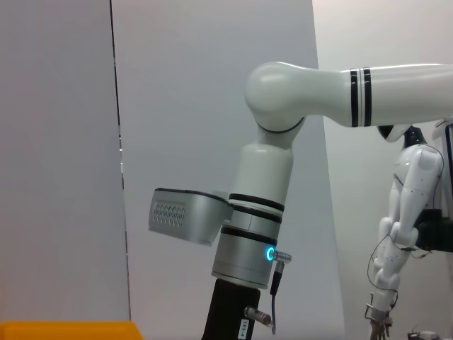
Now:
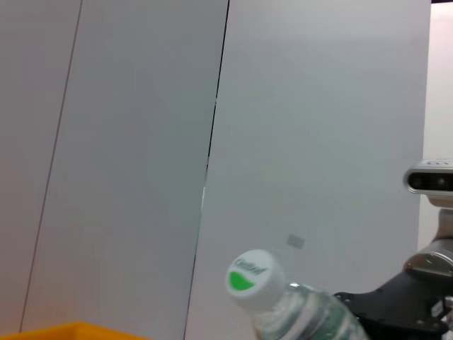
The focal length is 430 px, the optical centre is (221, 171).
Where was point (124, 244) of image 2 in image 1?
[40, 235]
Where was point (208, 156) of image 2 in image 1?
[119, 129]
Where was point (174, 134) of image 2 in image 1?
[74, 113]
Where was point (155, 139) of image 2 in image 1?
[52, 122]
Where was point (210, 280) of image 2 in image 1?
[145, 252]
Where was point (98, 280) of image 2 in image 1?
[18, 277]
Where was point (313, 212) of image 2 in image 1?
[231, 165]
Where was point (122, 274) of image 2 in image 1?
[45, 265]
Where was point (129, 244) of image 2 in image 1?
[47, 233]
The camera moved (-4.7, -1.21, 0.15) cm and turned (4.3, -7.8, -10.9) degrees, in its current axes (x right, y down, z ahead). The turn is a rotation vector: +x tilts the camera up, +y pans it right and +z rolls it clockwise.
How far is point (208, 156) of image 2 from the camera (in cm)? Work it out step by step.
Match in image 1: (119, 129)
Lens distortion: small
Without the rotation = (119, 129) rotated by (-4.3, 7.8, 10.9) degrees = (186, 149)
Disparity in x = 186 - 208 = -22 px
Pixels from centre = 186 - 221 = -35 px
Depth = (focal length * move right - pixels from centre * move ahead) / disparity = (430 * (-4.7) - (-35) * 0.15) / (-22) = (-2021 - (-5.25)) / (-22) = -2015.75 / (-22) = 91.6 cm
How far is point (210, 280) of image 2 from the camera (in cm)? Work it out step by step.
Match in image 1: (145, 252)
Lens distortion: small
Without the rotation = (145, 252) rotated by (-4.3, 7.8, 10.9) degrees = (186, 274)
Disparity in x = 186 - 210 = -24 px
Pixels from centre = 186 - 221 = -35 px
Depth = (focal length * move right - pixels from centre * move ahead) / disparity = (430 * (-4.7) - (-35) * 0.15) / (-24) = (-2021 - (-5.25)) / (-24) = -2015.75 / (-24) = 84.0 cm
